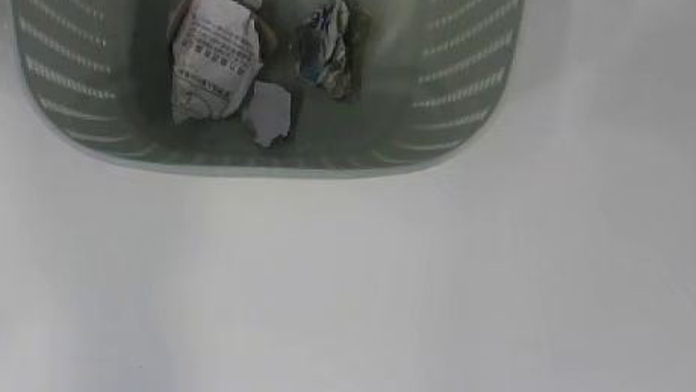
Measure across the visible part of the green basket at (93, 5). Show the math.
True size ~ 14.6 cm
Edge pixels: (20, 59), (512, 59)
Size in pixels = 512 - 20 = 492 px
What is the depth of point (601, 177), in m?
0.310
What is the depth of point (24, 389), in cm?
31.3
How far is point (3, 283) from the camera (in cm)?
31.1
